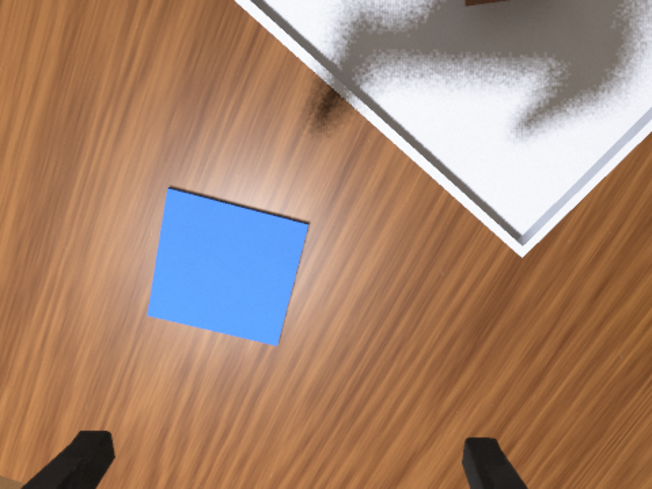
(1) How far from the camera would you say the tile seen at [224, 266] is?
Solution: 30.5 cm
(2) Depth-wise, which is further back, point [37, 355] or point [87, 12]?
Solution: point [37, 355]
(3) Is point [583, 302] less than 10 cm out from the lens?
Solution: nope
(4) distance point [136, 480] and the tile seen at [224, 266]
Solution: 20.2 cm
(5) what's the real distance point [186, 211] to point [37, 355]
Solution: 16.1 cm
